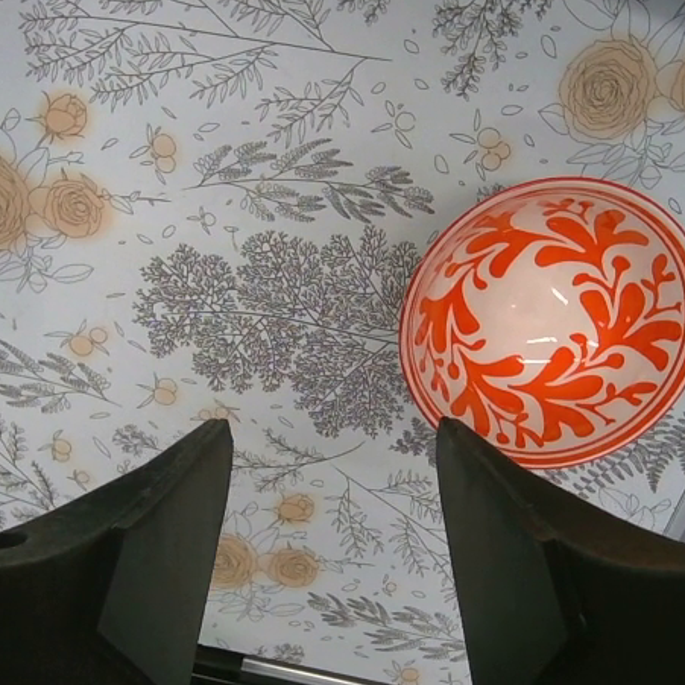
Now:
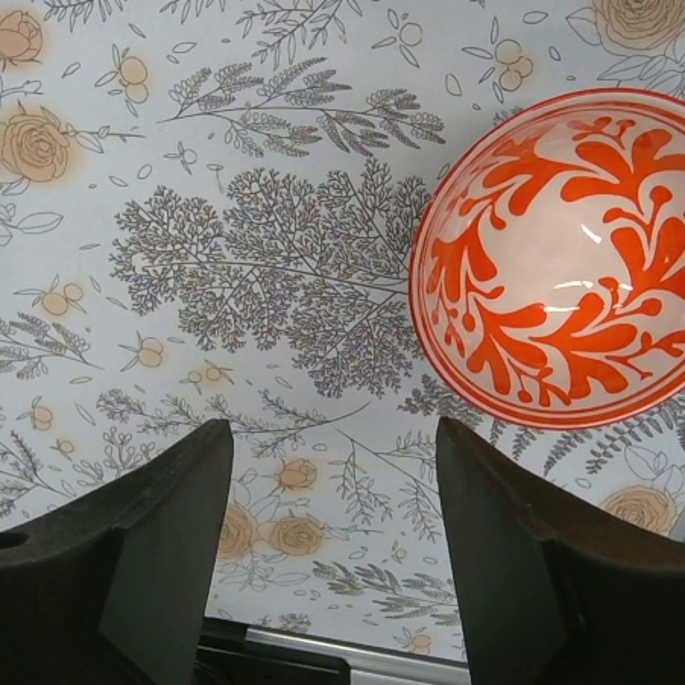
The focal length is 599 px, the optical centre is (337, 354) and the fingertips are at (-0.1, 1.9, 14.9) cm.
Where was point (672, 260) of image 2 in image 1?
[632, 320]
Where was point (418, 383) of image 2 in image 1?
[408, 425]
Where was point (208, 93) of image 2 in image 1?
[228, 166]
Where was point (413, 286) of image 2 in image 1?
[403, 337]
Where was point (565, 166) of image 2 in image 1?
[538, 236]
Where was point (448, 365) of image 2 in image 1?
[434, 408]
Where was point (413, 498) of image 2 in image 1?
[403, 534]
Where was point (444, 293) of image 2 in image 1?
[431, 345]
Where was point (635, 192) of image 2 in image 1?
[599, 260]
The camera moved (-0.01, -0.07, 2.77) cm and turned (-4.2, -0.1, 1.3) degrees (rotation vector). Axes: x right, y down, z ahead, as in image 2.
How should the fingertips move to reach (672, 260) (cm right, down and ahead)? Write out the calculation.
Match in image 1: (632, 320)
Lens distortion: small
With the camera's turn undone = (632, 320) rotated by (4.2, 0.1, -1.3) degrees = (634, 269)
Shift in x = 634 − 672 = -38 px
Pixels from centre = 634 − 337 = 297 px
Depth = (focal length × move right − pixels from centre × move ahead) ÷ shift = (599 × (-0.01) − 297 × 2.77) ÷ (-38) = (-5.99 − 822.69) ÷ (-38) = -828.68 ÷ (-38) = 21.8 cm
Right of the camera = (x − centre x) × depth ÷ focal length = (672 − 337) × 21.8 ÷ 599 = 12.2 cm
Down from the camera = (y − centre y) × depth ÷ focal length = (260 − 354) × 21.8 ÷ 599 = -3.4 cm
Offset = (right, down, depth) − fingertips = (12.2, -3.4, 21.8) − (-0.1, 1.9, 14.9) = (12.3, -5.3, 6.9) cm
Between the fingers? no
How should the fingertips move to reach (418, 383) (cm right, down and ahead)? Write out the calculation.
Match in image 1: (408, 425)
Lens distortion: small
With the camera's turn undone = (408, 425) rotated by (4.2, 0.1, -1.3) degrees = (410, 379)
Shift in x = 410 − 418 = -8 px, too small to triangulate
Estimated depth ≈ 27.7 cm
Right of the camera = (x − centre x) × depth ÷ focal length = (418 − 337) × 27.7 ÷ 599 = 3.7 cm
Down from the camera = (y − centre y) × depth ÷ focal length = (383 − 354) × 27.7 ÷ 599 = 1.3 cm
Offset = (right, down, depth) − fingertips = (3.7, 1.3, 27.7) − (-0.1, 1.9, 14.9) = (3.8, -0.6, 12.8) cm
Between the fingers? no
